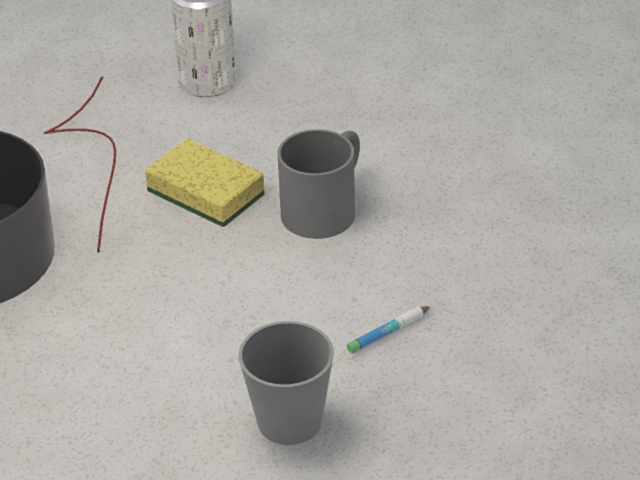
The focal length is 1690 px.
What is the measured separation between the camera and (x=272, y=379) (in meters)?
1.494

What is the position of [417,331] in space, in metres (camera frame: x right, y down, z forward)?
(0.091, 0.085, 1.577)

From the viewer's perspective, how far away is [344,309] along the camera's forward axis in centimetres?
160.3

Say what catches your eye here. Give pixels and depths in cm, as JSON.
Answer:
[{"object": "cup", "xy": [287, 364], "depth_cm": 149.0}]

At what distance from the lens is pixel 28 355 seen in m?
1.566

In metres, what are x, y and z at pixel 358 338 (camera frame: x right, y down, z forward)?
(0.036, 0.091, 1.557)

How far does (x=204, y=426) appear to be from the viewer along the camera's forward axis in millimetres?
1490

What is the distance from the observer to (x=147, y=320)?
1.599m

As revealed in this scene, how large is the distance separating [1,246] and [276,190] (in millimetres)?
307

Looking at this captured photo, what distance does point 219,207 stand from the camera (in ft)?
5.533

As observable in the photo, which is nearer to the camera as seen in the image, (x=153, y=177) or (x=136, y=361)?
(x=136, y=361)

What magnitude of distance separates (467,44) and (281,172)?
1.280 ft

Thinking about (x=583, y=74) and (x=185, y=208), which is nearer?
(x=185, y=208)

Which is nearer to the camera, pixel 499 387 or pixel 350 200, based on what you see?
pixel 499 387

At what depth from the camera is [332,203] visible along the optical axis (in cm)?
166.0

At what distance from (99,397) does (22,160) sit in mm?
290

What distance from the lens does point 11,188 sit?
67.60 inches

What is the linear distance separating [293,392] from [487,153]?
0.475 meters
